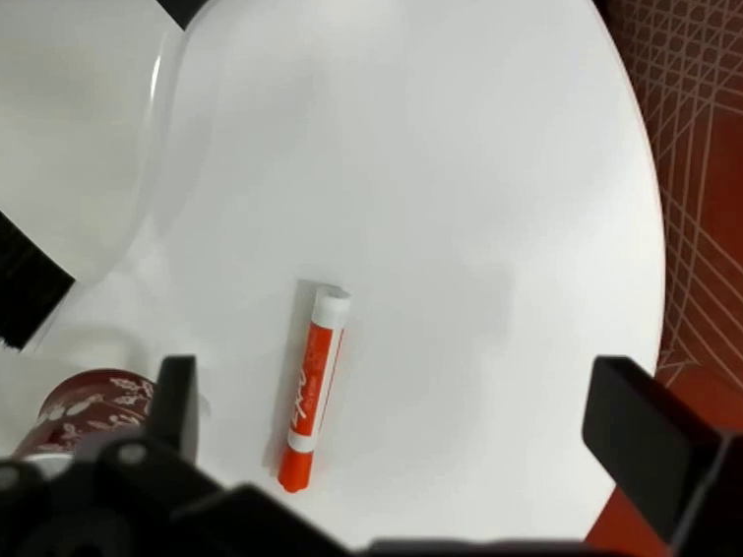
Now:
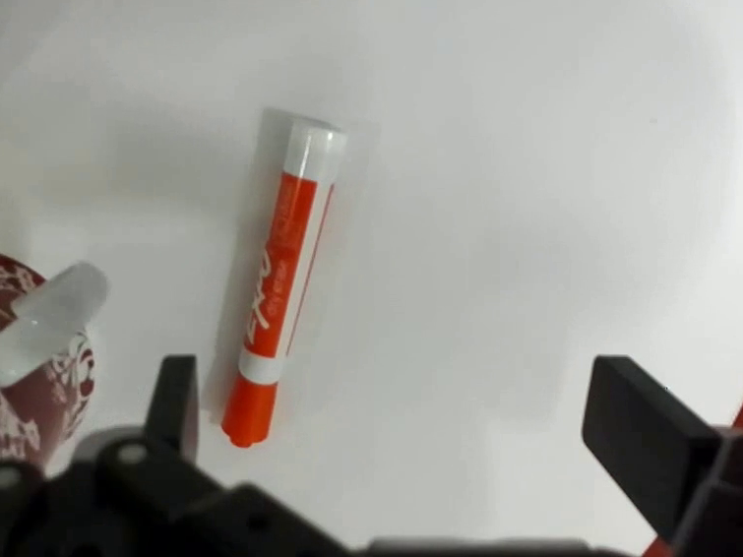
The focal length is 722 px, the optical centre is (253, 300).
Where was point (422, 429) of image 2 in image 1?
[413, 478]
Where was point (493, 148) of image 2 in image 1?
[447, 299]
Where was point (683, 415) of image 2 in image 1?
on the gripper
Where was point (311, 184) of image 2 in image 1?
[329, 330]
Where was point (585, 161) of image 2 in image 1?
[508, 305]
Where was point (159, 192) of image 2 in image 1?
[233, 332]
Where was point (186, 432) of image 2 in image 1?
on the gripper
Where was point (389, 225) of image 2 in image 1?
[382, 348]
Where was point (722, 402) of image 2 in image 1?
hidden
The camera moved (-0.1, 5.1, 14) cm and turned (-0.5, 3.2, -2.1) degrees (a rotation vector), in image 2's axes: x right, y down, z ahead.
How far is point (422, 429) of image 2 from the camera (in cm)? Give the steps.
Match in image 1: (413, 478)
Lens distortion: small
With the camera's turn undone = (413, 478) rotated by (0.5, -3.2, 2.1) degrees = (364, 474)
Shift in x = 364 - 422 = -58 px
Pixels from centre = 364 - 253 = 111 px
Depth = (focal length · move right - pixels from centre · move ahead) / shift = (722 · (-0.1) - 111 · 14) / (-58) = (-72.2 - 1554) / (-58) = -1626.2 / (-58) = 28.0 cm
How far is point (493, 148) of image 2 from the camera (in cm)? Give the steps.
Match in image 1: (447, 299)
Lens distortion: small
With the camera's turn undone = (447, 299) rotated by (0.5, -3.2, 2.1) degrees = (404, 299)
Shift in y = 299 - 148 = 151 px
Pixels from centre = 299 - 300 = -1 px
Depth = (focal length · move down - pixels from centre · move ahead) / shift = (722 · 5.1 - (-1) · 14) / 151 = (3682.2 - (-14)) / 151 = 3696.2 / 151 = 24.5 cm
